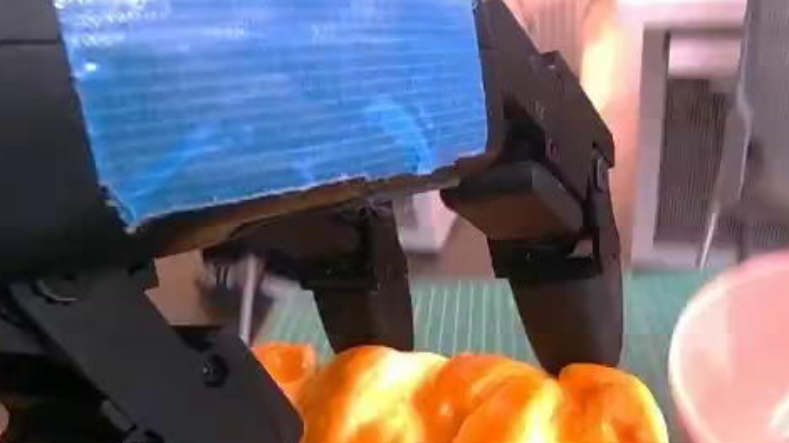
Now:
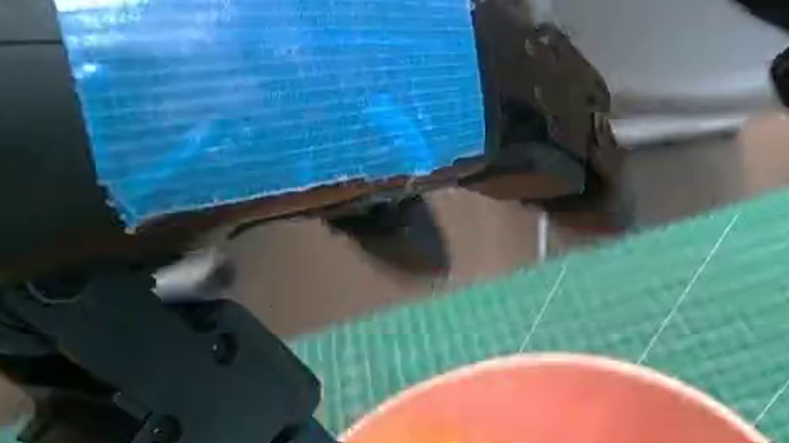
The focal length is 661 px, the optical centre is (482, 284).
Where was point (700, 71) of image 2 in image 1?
out of view
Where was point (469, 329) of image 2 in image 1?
hidden
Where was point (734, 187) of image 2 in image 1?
out of view
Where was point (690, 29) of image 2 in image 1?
out of view
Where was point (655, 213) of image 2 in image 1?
out of view
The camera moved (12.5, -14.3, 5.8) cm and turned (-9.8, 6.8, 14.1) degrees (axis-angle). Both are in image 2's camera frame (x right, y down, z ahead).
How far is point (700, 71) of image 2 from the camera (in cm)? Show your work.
In image 1: out of view, so can't triangulate
Depth by eye ≈ 100.8 cm
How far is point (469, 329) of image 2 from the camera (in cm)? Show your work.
In image 1: hidden, so can't triangulate
Depth by eye ≈ 41.6 cm
